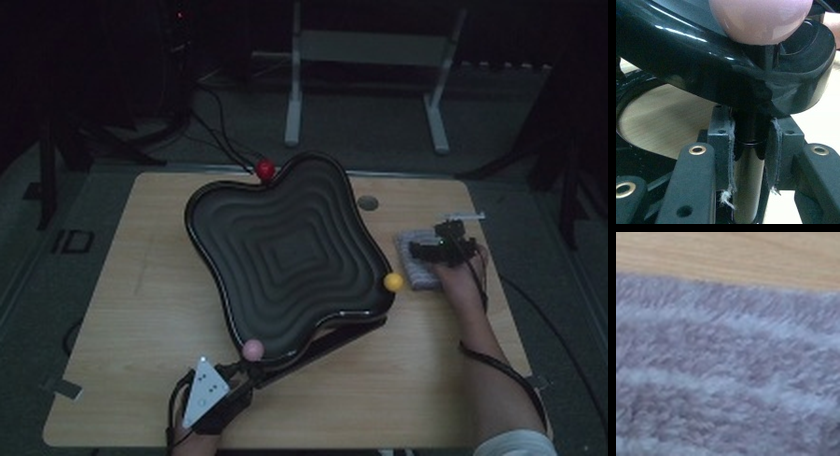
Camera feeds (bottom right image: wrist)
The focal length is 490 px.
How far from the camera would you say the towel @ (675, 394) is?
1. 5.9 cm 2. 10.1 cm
2.
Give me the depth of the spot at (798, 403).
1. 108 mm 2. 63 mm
1.
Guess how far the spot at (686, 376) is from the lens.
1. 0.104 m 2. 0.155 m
1.
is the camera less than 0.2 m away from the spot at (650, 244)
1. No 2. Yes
2.
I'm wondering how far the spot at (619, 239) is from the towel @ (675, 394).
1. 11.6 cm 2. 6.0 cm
2.
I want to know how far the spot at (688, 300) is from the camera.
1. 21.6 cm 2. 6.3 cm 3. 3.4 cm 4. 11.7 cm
4.
